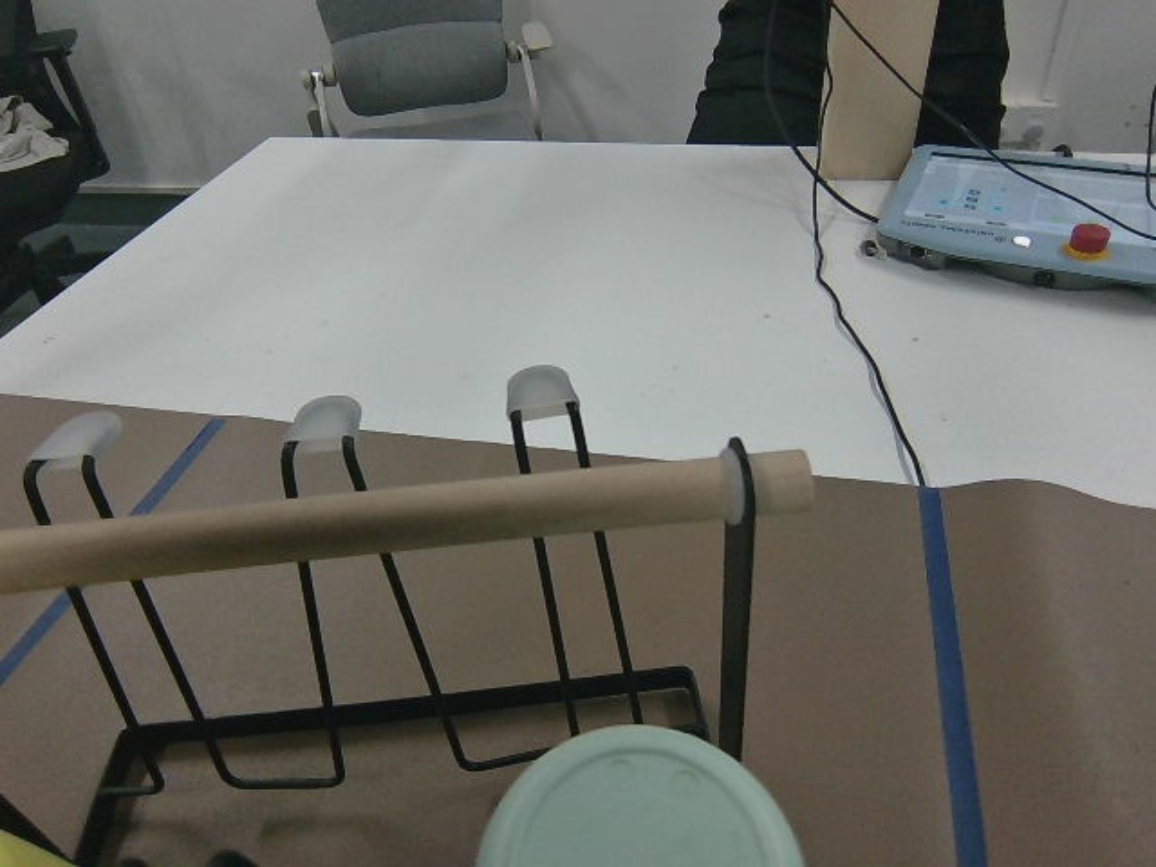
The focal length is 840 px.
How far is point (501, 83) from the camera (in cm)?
208.6
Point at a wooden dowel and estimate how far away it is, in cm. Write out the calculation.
Position in the image: (363, 524)
Opposite edges: (364, 492), (370, 553)
Span in pixels = √((370 - 364)² + (553 - 492)²) = 61 px
Real span ≈ 1.3 cm
Depth = focal length × real span / span in pixels = 840 × 1.3 / 61 = 17.9 cm
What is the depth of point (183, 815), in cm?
31.3
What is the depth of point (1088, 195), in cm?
79.5
